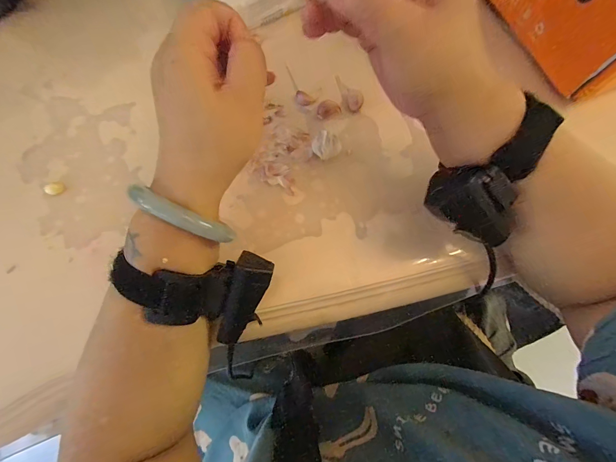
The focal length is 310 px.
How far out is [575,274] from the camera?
0.258m

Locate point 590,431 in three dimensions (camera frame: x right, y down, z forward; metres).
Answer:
(0.186, 0.132, 0.204)

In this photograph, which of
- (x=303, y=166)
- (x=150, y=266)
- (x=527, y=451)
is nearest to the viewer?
(x=150, y=266)

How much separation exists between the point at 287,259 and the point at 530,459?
23.1cm

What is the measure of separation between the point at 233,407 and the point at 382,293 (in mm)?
343

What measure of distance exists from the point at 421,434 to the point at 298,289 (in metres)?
0.177

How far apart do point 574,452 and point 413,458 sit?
119 mm

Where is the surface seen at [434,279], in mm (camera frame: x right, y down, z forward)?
(122, 47, 298)

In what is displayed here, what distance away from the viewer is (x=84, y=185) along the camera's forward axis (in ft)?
1.005

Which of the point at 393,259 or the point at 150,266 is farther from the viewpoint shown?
the point at 393,259

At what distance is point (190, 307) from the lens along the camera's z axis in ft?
0.703

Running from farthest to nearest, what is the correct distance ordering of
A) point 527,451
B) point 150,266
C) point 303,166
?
1. point 303,166
2. point 527,451
3. point 150,266

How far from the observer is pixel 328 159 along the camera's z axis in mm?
303

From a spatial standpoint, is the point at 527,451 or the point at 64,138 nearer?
the point at 527,451

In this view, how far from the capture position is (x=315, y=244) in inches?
11.48

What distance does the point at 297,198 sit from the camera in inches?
11.93

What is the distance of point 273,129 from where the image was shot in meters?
0.319

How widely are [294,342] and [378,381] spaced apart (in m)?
0.134

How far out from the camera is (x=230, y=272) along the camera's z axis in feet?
0.752

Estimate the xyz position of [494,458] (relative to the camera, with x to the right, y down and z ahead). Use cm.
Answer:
(14.1, 17.2, 23.5)

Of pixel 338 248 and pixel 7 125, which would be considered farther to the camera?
pixel 7 125

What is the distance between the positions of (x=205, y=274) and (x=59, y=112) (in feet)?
0.897

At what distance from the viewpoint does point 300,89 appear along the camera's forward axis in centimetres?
33.9
